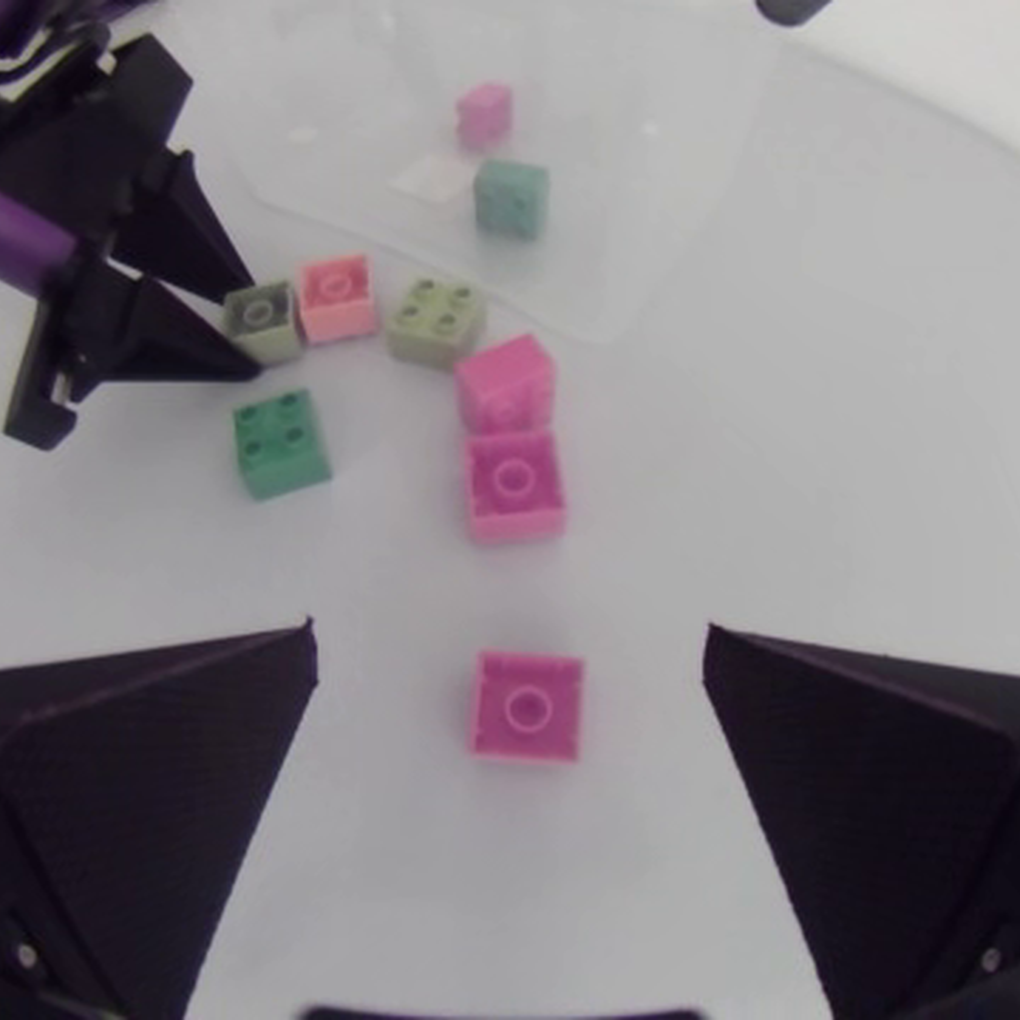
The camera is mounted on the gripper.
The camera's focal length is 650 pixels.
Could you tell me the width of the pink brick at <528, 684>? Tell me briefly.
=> 1.2 in, roughly.
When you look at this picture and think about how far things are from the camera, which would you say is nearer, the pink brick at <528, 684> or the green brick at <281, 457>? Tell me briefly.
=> Pretty sure it's the pink brick.
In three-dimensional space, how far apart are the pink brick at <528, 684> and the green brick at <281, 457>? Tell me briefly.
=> approx 4.6 in
